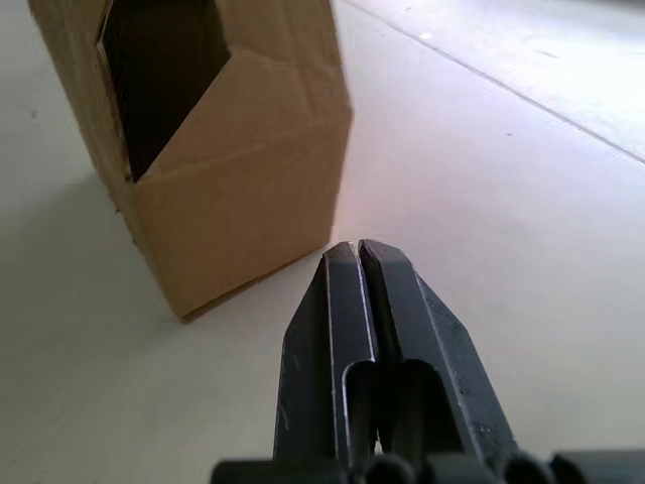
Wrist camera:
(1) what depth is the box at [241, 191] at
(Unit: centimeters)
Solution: 11.4 centimeters
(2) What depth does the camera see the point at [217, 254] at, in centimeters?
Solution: 12.7 centimeters
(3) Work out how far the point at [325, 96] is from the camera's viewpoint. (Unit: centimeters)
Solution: 11.0 centimeters
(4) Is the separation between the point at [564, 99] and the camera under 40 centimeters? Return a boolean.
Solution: true
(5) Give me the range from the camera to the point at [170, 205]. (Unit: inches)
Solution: 4.1 inches
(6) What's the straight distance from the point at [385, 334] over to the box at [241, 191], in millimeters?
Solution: 67 millimeters
